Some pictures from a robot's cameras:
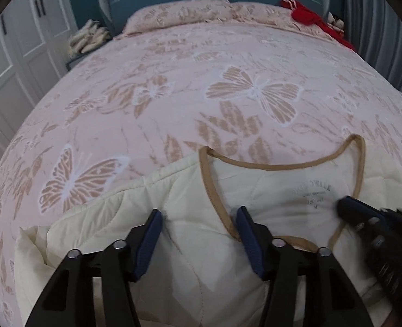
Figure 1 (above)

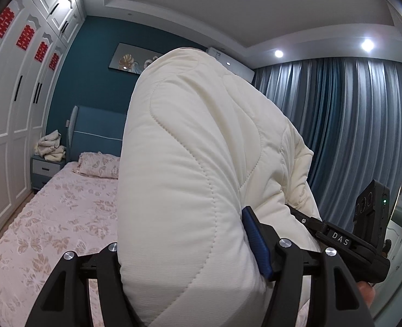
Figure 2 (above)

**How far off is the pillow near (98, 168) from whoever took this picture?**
~131.8 centimetres.

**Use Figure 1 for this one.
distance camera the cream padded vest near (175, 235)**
~11.0 centimetres.

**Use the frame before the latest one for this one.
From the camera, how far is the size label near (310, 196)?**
~11.8 centimetres.

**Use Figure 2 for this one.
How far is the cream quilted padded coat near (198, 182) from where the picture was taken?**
~8.1 centimetres.

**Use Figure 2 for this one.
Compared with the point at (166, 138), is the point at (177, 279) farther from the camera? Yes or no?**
No.

